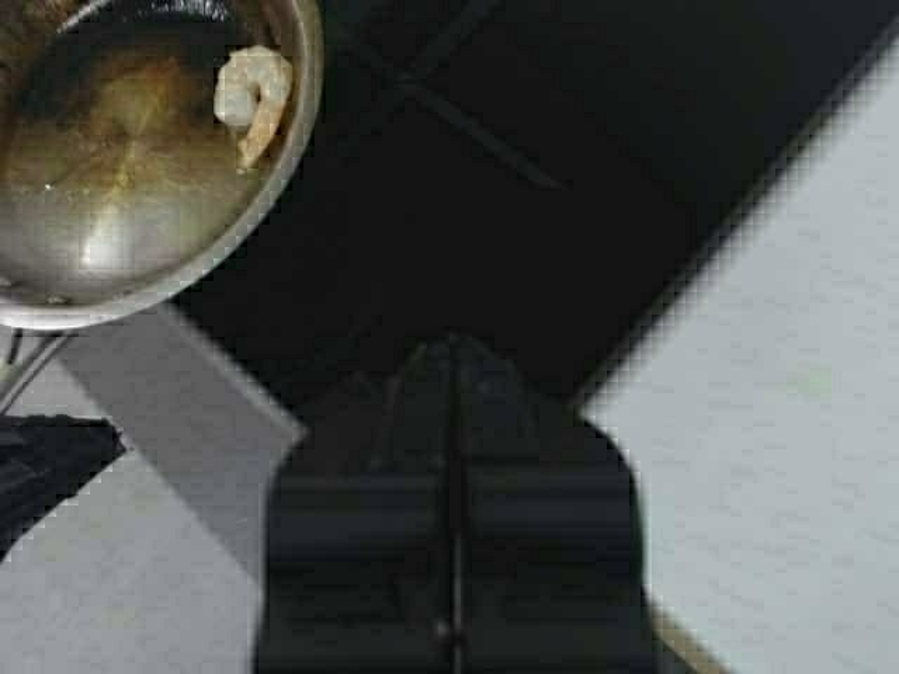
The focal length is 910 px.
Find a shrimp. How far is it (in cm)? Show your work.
Pixel: (252, 98)
Endpoints: (215, 93), (282, 116)
Size in the image = sqrt((282 - 215)^2 + (116 - 93)^2) = 71 px
Actual size: about 3.2 cm
Depth = focal length * actual size / size in the image = 910 * 3.2 / 71 = 41.0 cm
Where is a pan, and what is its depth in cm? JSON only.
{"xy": [139, 153], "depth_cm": 39.7}
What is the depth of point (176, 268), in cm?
36.9
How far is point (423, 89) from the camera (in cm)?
46.8
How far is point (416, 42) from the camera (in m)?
0.471
